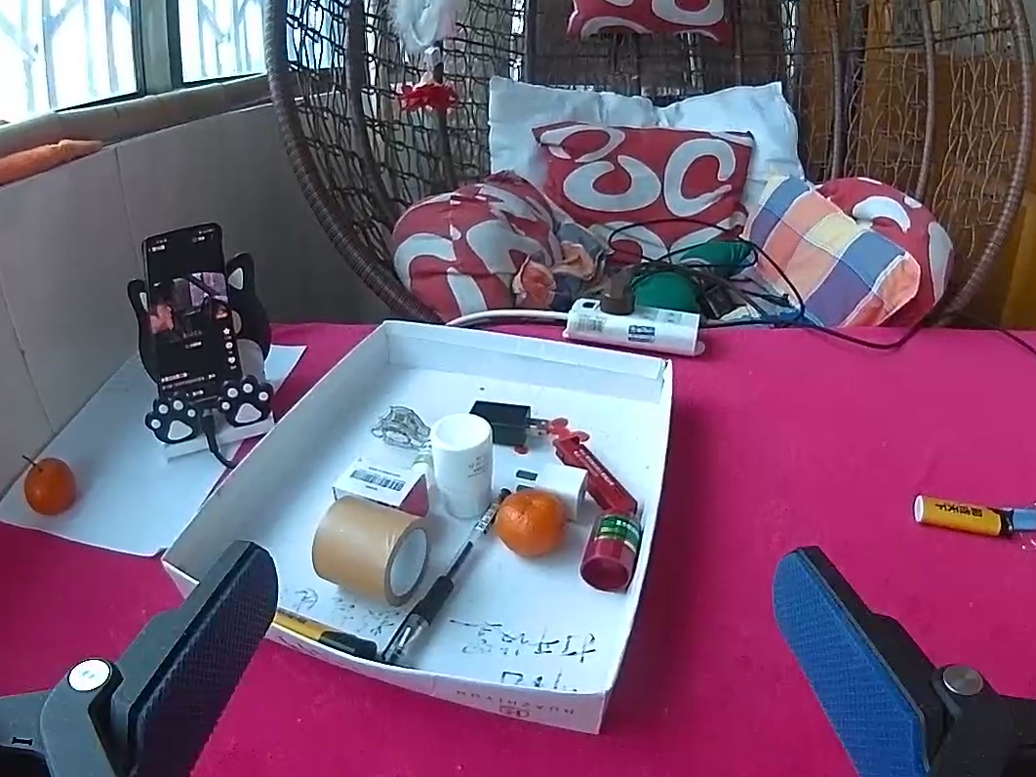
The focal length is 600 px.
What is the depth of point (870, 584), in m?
0.303
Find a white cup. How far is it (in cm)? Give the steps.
Position in the image: (462, 465)
Endpoints: (459, 413), (461, 519)
Span in pixels = √((461 - 459)² + (519 - 413)²) = 106 px
True span ≈ 6.6 cm
Distance = focal length × true span / span in pixels = 600 × 6.6 / 106 = 37.4 cm
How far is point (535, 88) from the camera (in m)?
0.996
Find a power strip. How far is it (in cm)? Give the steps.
Position in the image: (635, 328)
Endpoints: (565, 317), (700, 337)
Span in pixels = √((700 - 565)² + (337 - 317)²) = 136 px
True span ≈ 12.7 cm
Distance = focal length × true span / span in pixels = 600 × 12.7 / 136 = 56.0 cm
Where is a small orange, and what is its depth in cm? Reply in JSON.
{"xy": [48, 484], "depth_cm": 34.1}
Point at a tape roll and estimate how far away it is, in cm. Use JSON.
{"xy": [370, 551], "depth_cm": 28.8}
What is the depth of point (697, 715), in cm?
24.8
